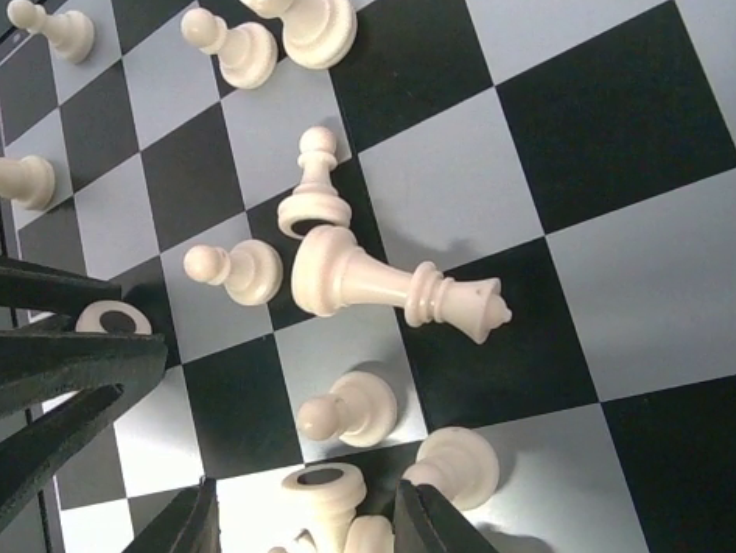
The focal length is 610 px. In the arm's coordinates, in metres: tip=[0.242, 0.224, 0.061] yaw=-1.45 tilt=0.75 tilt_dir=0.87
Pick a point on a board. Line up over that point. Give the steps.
Board: at (556, 108)
Going straight down, the gripper lands at: (402, 476)
Offset right in the image ≈ 0.033 m
Offset up in the image ≈ 0.071 m
Image right, in the arm's axes = (cos(yaw), sin(yaw)) = (cos(-1.45), sin(-1.45)) = (0.121, -0.993)
Image up, in the arm's axes = (-sin(yaw), cos(yaw)) = (0.993, 0.121)
Move = offset right * image right + offset up * image up = 0.033 * (0.121, -0.993) + 0.071 * (0.993, 0.121) = (0.074, -0.024) m
New position = tip + move = (0.242, 0.224) + (0.074, -0.024) = (0.316, 0.200) m
Length of the move = sqrt(0.074^2 + (-0.024)^2) = 0.078 m
Lined up to begin with (within 0.02 m)? 0.078 >= 0.02, so no
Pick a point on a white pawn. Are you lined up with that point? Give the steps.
White pawn: at (245, 47)
Going straight down, the gripper lands at: (402, 476)
Offset right in the image ≈ -0.033 m
Offset up in the image ≈ 0.098 m
Image right, in the arm's axes = (cos(yaw), sin(yaw)) = (cos(-1.45), sin(-1.45)) = (0.121, -0.993)
Image up, in the arm's axes = (-sin(yaw), cos(yaw)) = (0.993, 0.121)
Move = offset right * image right + offset up * image up = -0.033 * (0.121, -0.993) + 0.098 * (0.993, 0.121) = (0.093, 0.045) m
New position = tip + move = (0.242, 0.224) + (0.093, 0.045) = (0.335, 0.269) m
Length of the move = sqrt(0.093^2 + 0.045^2) = 0.103 m
Lined up (within 0.02 m)? 0.103 >= 0.02, so no
